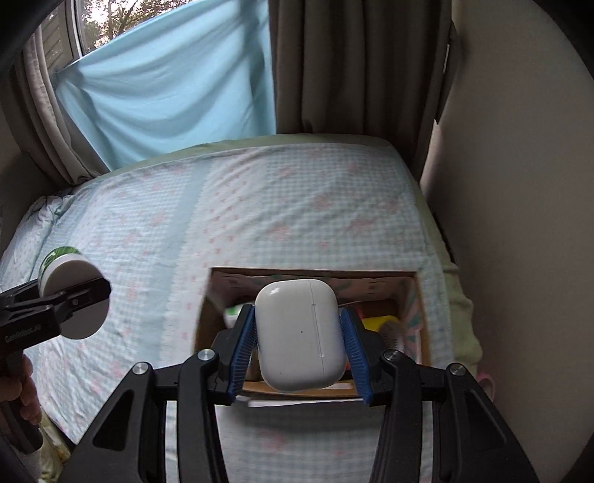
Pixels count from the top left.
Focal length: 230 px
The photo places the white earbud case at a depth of 10.2 cm.
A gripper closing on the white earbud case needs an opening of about 4.1 cm.
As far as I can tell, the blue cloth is 69.5 cm from the camera.
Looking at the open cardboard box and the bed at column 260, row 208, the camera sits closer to the open cardboard box.
